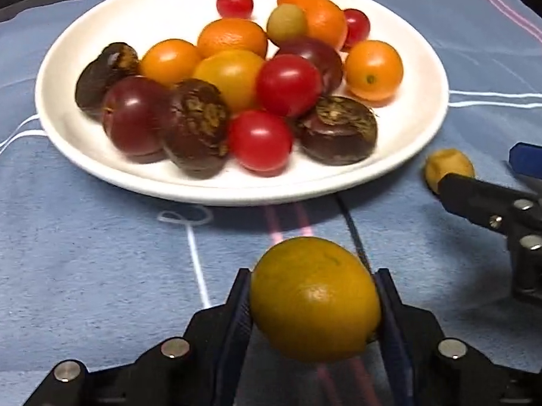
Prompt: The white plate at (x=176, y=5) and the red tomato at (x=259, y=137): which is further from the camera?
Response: The white plate

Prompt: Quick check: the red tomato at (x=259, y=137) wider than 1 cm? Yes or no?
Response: Yes

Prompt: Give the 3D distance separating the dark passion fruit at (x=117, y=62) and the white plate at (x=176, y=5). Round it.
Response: 13 cm

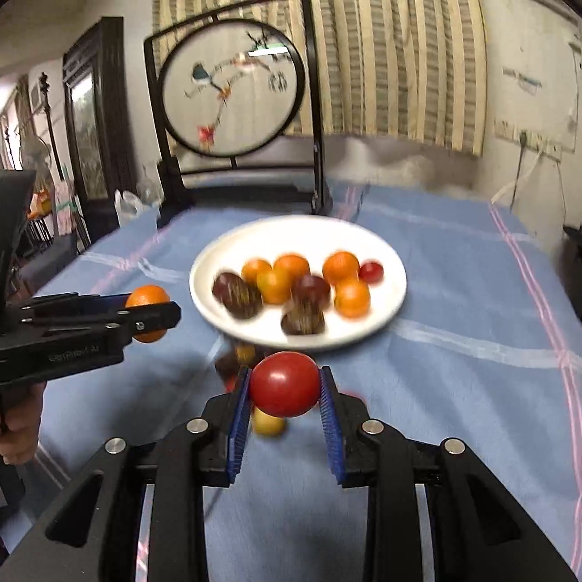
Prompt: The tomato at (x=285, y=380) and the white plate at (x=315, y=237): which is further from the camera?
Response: The white plate

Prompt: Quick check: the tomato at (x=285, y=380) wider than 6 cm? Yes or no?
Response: No

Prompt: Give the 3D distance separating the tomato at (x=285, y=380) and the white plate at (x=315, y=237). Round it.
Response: 33 cm

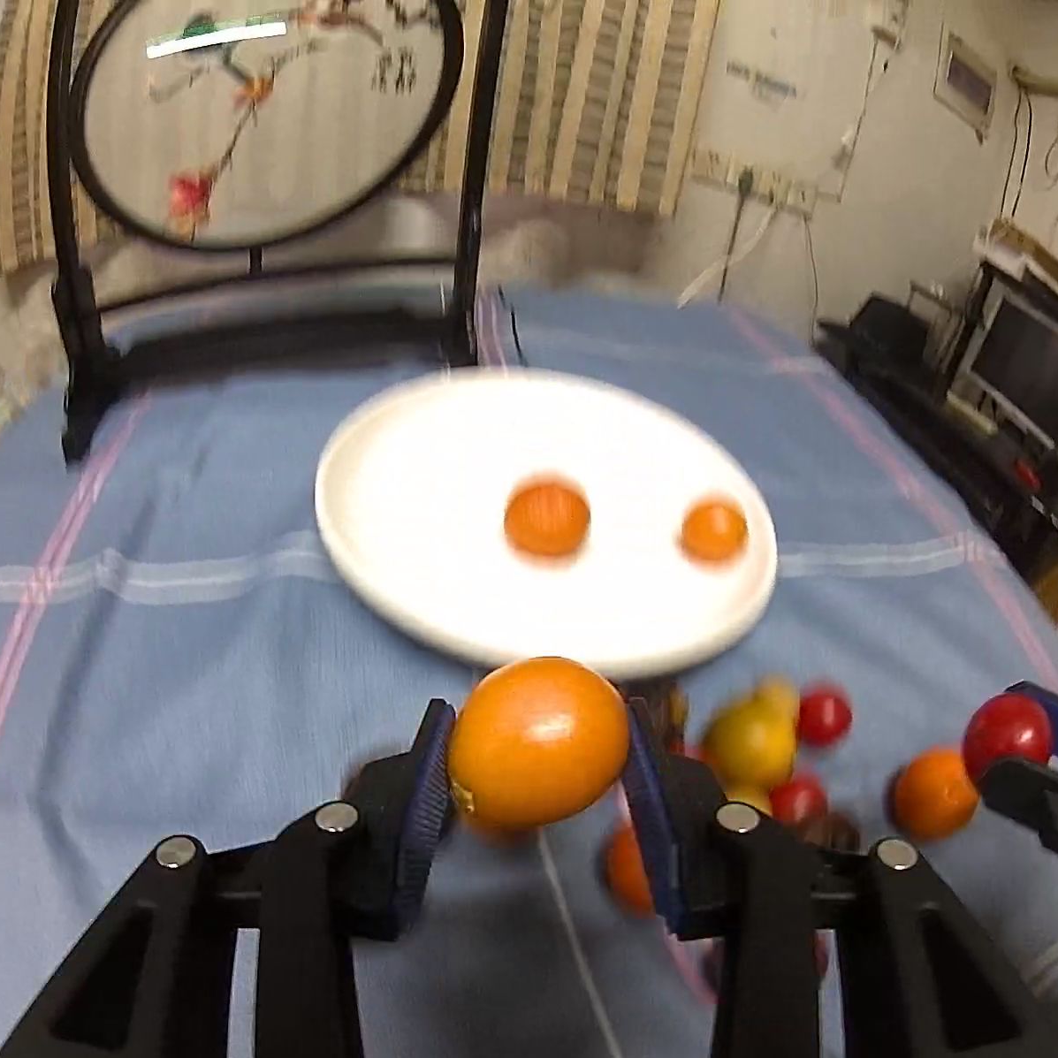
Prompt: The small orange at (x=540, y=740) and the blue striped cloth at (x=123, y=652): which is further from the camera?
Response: The blue striped cloth

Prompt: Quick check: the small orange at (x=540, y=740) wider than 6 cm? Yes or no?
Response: No

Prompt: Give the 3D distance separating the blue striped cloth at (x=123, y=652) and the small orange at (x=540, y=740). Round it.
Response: 23 cm

